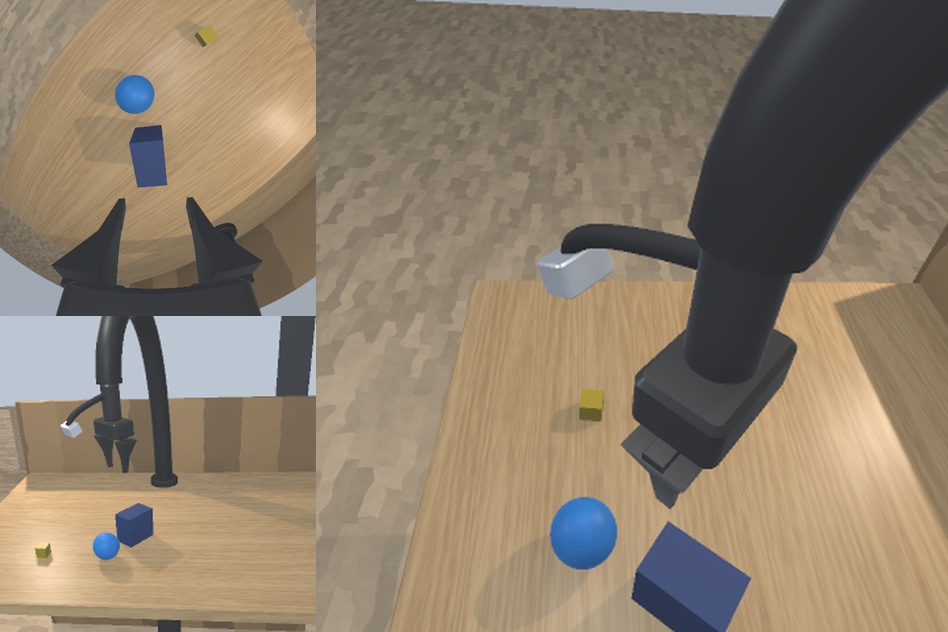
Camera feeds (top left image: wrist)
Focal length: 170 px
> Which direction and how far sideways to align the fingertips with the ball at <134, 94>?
2.8 centimetres to the left
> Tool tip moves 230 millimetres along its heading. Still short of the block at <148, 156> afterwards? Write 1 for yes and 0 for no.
0
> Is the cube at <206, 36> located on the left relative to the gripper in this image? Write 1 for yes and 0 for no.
0
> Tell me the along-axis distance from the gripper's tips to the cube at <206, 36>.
16.3 centimetres
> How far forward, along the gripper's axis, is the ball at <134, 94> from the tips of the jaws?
12.9 centimetres
